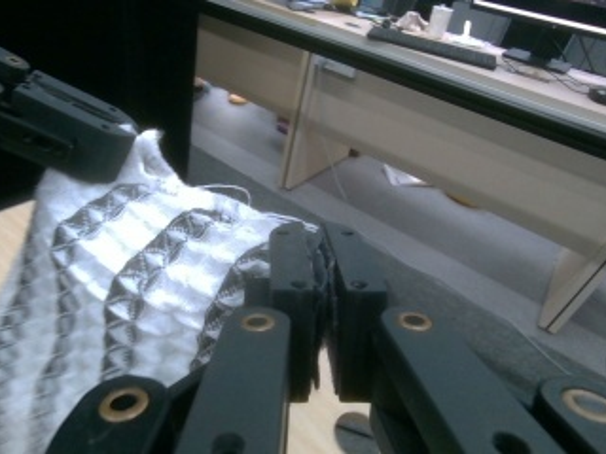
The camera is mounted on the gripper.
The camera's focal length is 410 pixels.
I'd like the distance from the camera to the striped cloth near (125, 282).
The striped cloth near (125, 282) sits about 0.11 meters away.
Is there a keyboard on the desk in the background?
Yes, a dark keyboard is lying on the desk.
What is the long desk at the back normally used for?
It is normally used as a work surface for things like computers and office items.
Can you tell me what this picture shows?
Dark robotic grippers are near a white and grey patterned fabric, one of them holding it up by a corner, with an office desk in the background.
